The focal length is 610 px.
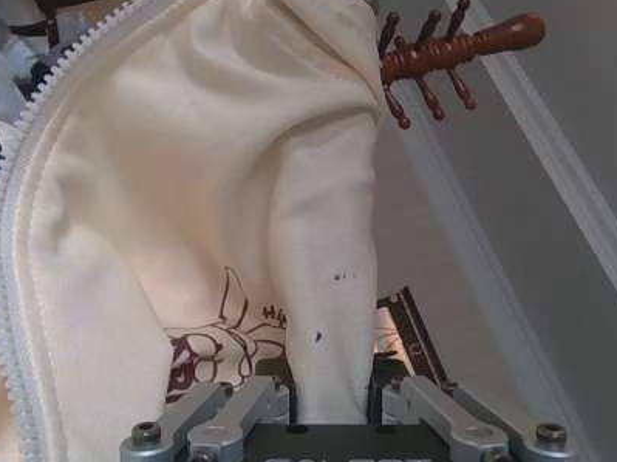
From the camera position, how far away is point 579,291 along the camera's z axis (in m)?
3.016

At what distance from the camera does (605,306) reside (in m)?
2.841

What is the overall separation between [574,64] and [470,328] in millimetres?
1620

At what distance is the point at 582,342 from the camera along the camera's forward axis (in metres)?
3.108

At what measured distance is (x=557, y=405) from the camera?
11.280 feet

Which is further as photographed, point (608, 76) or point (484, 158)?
point (484, 158)

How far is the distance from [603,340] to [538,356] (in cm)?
64.8

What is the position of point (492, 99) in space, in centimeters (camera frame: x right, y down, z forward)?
(99.8, -71.5, 330.6)

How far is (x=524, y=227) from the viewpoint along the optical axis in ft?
10.987

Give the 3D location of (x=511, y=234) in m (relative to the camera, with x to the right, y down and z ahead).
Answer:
(1.168, 0.017, 3.519)

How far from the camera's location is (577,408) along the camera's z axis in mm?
3336

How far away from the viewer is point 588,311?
9.806 ft

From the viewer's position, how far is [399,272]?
3784 millimetres

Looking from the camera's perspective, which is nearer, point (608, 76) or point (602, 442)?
point (608, 76)

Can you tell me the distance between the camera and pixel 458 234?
3.917 metres

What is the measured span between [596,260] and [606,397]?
75.0cm

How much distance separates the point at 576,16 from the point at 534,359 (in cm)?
192.1

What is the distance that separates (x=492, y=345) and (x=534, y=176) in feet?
3.495

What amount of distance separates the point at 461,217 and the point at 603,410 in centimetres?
142.8

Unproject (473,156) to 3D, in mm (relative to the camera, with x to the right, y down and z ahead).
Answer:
(1007, -453, 3713)
